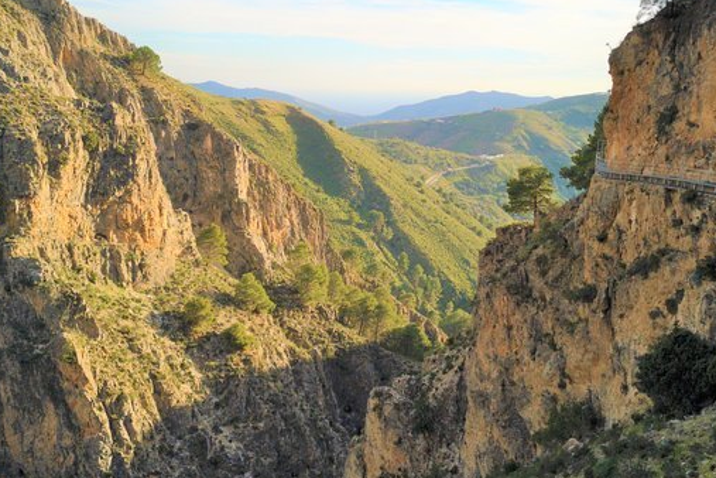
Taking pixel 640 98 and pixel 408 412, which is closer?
pixel 640 98

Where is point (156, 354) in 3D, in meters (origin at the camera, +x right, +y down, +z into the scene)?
(-21.07, 11.99, 72.12)

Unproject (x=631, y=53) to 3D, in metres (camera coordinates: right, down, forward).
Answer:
(16.42, -11.12, 39.75)

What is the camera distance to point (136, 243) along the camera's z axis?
7908 centimetres

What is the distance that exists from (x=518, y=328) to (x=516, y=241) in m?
8.89

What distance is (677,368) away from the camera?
26.5 metres

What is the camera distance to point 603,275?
38.9 meters

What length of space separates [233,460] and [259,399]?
7.64m

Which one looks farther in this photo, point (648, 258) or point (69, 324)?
point (69, 324)

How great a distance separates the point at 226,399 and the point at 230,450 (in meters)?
5.55

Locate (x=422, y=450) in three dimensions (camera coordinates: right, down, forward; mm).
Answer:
(4967, 16013, 52047)

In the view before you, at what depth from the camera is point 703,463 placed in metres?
19.7

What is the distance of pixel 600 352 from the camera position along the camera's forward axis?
1496 inches

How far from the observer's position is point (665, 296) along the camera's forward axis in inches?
1306

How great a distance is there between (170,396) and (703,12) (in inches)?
2314

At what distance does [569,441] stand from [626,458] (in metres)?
10.0

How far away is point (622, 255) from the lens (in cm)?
3778

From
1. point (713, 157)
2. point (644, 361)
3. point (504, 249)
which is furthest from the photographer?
point (504, 249)

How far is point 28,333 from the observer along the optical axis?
6753 centimetres

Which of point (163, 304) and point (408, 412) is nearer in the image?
point (408, 412)

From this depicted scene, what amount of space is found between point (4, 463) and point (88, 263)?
67.5 feet

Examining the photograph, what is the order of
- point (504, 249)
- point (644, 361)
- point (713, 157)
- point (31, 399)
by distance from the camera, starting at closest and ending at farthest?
point (644, 361), point (713, 157), point (504, 249), point (31, 399)

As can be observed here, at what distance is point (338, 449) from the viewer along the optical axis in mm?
80213
